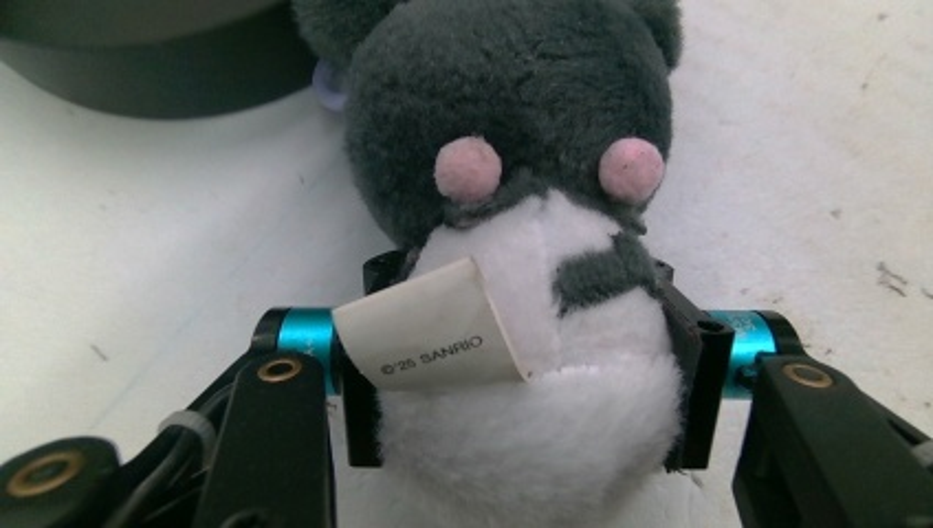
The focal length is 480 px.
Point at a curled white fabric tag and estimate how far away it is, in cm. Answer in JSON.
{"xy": [423, 335], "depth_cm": 5.8}
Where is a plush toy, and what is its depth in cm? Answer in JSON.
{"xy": [507, 111], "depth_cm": 6.9}
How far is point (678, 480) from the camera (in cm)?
10.9
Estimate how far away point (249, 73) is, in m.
0.12
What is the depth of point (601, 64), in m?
0.07
